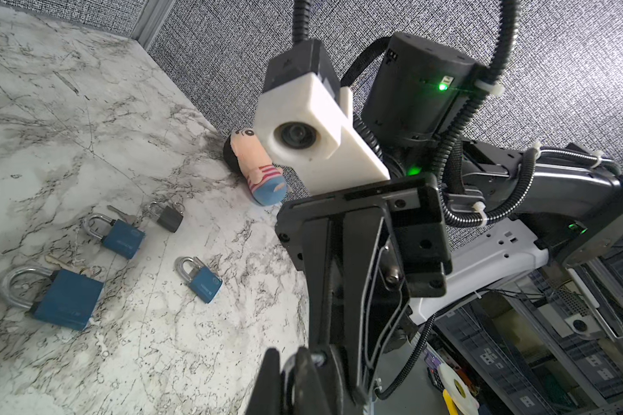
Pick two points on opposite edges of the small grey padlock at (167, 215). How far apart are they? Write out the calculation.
Physical size ≈ 5.3 cm
Edge pixels: (153, 202), (179, 226)
Size in pixels = √((179 − 153)² + (226 − 202)²) = 35 px
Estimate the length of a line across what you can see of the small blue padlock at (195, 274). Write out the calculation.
Physical size ≈ 6.5 cm
Edge pixels: (179, 258), (215, 294)
Size in pixels = √((215 − 179)² + (294 − 258)²) = 51 px
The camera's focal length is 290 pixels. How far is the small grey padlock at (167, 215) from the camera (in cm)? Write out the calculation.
Distance from the camera = focal length × physical size / size in pixels = 290 × 5.3 / 35 = 43.9 cm
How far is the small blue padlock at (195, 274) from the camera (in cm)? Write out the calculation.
Distance from the camera = focal length × physical size / size in pixels = 290 × 6.5 / 51 = 37.0 cm
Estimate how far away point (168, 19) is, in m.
0.725
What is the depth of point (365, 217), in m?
0.152
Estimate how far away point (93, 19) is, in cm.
61.1
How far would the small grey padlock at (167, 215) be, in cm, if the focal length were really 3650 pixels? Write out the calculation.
Distance from the camera = focal length × physical size / size in pixels = 3650 × 5.3 / 35 = 552.7 cm
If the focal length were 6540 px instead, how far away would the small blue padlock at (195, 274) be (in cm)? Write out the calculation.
Distance from the camera = focal length × physical size / size in pixels = 6540 × 6.5 / 51 = 833.5 cm
